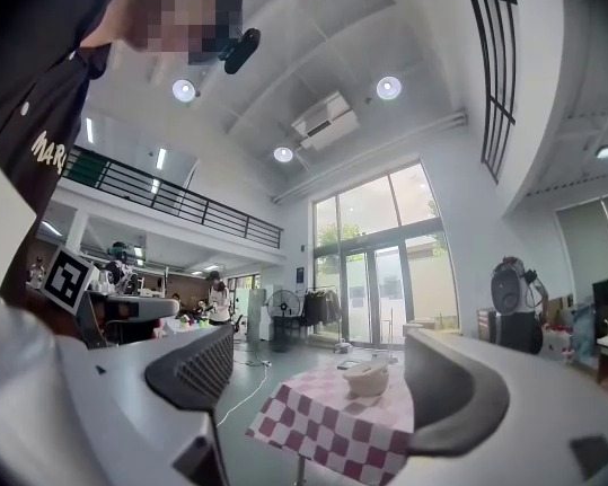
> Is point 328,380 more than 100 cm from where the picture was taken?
No.
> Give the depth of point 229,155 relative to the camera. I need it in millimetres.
5043 mm.
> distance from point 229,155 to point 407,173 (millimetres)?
5367 mm.
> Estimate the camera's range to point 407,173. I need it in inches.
148.1 in.
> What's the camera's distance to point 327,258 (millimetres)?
4839 mm.
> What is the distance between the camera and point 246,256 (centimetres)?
457.2 cm.
